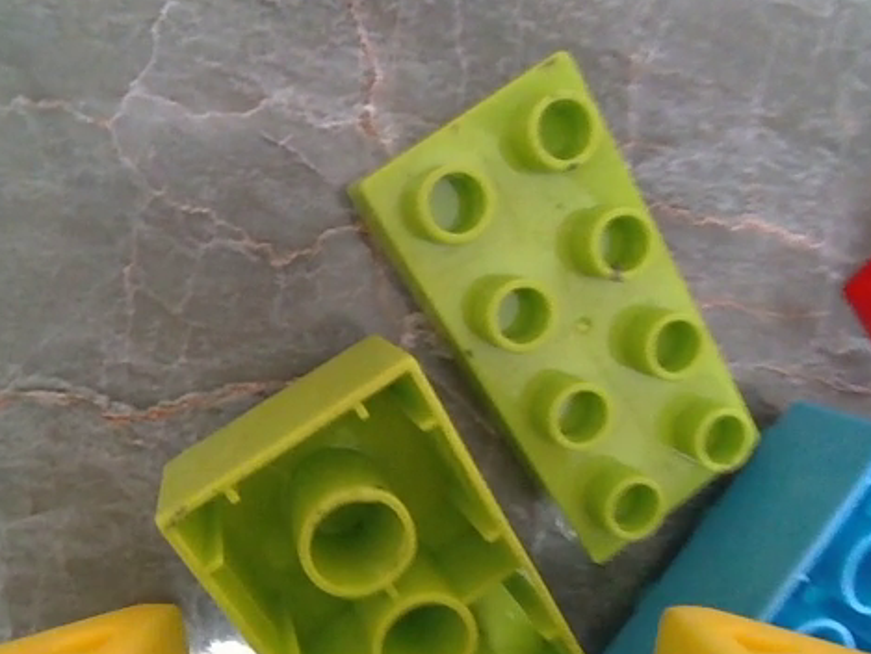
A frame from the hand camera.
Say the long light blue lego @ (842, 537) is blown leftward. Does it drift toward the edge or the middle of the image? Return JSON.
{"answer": "the middle"}
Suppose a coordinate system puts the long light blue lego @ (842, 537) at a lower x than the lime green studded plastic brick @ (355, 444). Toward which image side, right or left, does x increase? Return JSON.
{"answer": "left"}
